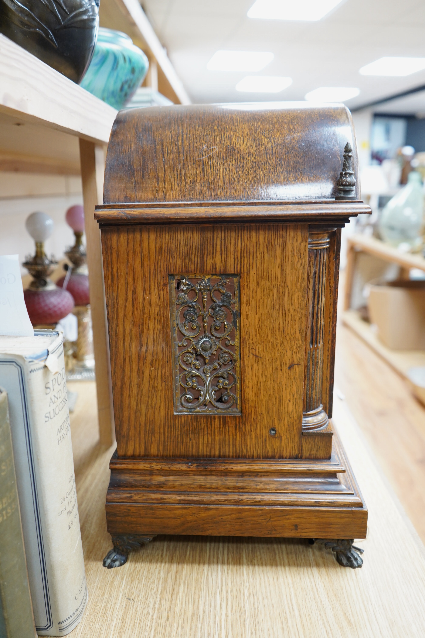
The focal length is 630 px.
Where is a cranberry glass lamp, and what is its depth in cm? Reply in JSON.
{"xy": [79, 298], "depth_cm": 95.6}
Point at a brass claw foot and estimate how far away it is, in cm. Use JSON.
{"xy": [343, 551], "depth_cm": 60.2}
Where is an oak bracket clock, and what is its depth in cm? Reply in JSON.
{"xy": [226, 323], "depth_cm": 59.0}
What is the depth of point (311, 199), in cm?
56.8
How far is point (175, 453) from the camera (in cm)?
61.3
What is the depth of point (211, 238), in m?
0.570
